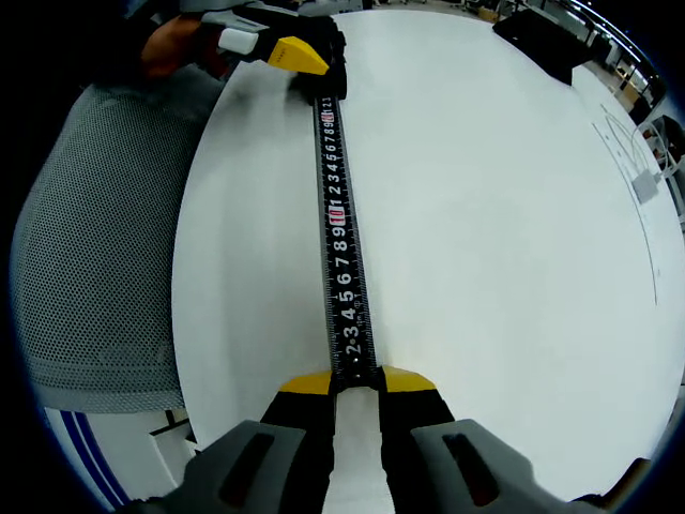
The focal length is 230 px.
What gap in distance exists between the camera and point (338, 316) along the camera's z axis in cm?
12.4

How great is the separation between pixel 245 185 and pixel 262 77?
200mm

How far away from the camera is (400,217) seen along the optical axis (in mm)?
145

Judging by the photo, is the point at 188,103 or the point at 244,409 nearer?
the point at 244,409

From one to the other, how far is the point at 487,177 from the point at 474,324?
11.1cm

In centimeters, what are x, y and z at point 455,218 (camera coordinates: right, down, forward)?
(7.0, -3.0, 14.1)

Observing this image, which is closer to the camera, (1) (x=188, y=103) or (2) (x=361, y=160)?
(2) (x=361, y=160)

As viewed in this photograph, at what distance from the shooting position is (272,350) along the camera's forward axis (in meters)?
0.136

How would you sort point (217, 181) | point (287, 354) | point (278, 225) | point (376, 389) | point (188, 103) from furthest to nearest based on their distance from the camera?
point (188, 103) → point (217, 181) → point (278, 225) → point (287, 354) → point (376, 389)

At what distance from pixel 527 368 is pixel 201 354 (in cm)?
24.3

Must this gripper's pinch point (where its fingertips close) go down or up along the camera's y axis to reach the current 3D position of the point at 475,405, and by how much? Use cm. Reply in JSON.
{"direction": "down", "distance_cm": 3.2}

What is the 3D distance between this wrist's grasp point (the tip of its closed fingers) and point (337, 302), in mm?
41

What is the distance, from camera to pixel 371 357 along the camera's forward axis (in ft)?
0.385

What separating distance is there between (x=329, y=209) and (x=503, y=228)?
123 millimetres

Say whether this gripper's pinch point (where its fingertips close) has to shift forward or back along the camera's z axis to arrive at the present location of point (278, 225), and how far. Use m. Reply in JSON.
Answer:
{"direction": "forward", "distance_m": 0.030}

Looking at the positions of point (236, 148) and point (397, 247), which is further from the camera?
point (236, 148)

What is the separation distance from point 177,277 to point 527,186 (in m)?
0.312

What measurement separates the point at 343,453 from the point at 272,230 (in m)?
0.166

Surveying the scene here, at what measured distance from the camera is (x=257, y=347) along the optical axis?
0.451 ft

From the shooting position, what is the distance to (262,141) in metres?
0.179

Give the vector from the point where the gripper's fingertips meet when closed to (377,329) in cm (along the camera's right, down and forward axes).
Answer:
(1.1, -2.2, 0.6)

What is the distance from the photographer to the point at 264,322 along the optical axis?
0.141 meters

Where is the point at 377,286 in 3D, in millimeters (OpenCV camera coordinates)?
(16, 14, 137)

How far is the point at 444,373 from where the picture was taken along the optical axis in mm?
120

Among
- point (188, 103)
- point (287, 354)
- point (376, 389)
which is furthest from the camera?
point (188, 103)

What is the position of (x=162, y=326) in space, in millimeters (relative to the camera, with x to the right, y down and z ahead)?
(-182, 61, 155)

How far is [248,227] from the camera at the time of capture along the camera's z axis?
0.520 feet
